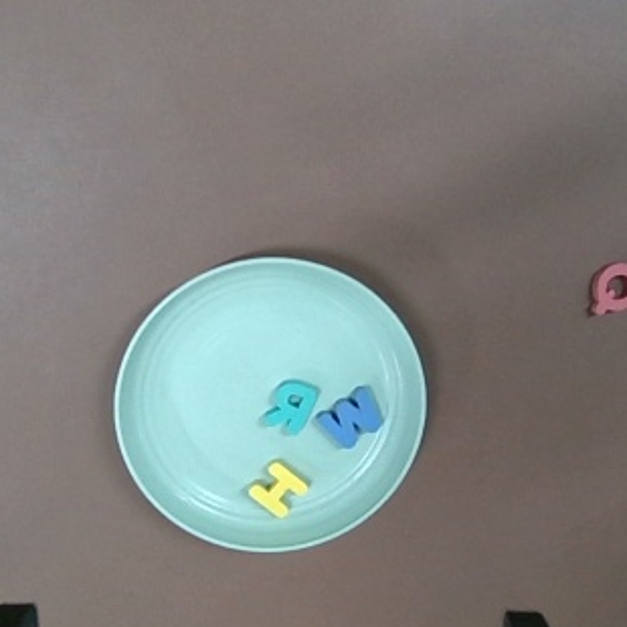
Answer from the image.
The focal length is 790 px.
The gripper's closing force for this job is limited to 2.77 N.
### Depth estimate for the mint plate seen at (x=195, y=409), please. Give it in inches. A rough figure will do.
20 inches.

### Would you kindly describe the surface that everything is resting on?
It is a plain, flat, brownish surface.

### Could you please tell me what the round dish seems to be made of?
Plastic or glazed ceramic

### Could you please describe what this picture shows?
A pale green plate holds a teal R, a blue W-shaped letter and a yellow H, while a reddish Q lies away to the right, partly cut off by the edge of the picture.

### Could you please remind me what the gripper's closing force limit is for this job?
The closing force limit is 2.77 N.

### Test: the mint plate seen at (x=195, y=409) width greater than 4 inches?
Yes.

